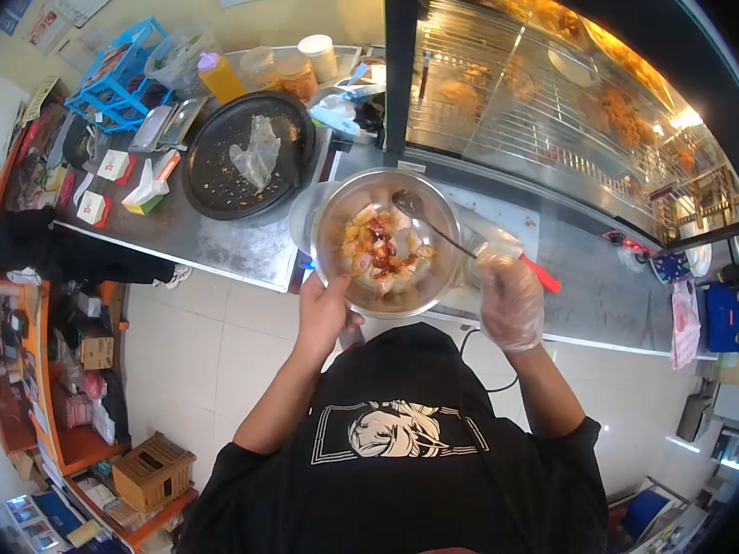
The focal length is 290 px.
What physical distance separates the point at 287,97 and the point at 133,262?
1.583m

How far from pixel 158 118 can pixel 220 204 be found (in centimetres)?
40.3

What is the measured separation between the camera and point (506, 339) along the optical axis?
32.0 centimetres

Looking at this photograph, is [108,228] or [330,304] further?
[108,228]

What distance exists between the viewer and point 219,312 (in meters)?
1.449

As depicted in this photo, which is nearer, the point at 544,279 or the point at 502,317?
the point at 502,317

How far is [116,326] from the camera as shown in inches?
52.94

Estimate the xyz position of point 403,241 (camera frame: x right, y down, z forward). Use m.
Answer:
(0.055, -0.057, 0.455)

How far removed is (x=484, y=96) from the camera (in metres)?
0.447

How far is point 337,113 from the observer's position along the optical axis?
0.494m

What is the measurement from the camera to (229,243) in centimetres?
65.7

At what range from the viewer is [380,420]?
0.869ft

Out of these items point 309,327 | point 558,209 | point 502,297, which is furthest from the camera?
point 558,209

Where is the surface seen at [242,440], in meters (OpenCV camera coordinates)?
(-0.178, 0.238, 0.332)

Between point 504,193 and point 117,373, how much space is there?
7.991 ft

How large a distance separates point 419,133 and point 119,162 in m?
0.975

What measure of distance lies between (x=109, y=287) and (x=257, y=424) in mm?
1877

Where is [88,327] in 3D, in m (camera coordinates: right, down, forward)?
(-1.853, 0.348, 1.169)

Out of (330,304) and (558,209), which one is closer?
(330,304)

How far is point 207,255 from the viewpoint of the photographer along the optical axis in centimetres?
63.8

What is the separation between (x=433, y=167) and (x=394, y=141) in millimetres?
178

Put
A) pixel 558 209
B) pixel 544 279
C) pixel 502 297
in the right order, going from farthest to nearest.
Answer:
pixel 558 209 → pixel 544 279 → pixel 502 297

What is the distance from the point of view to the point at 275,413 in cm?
33.8
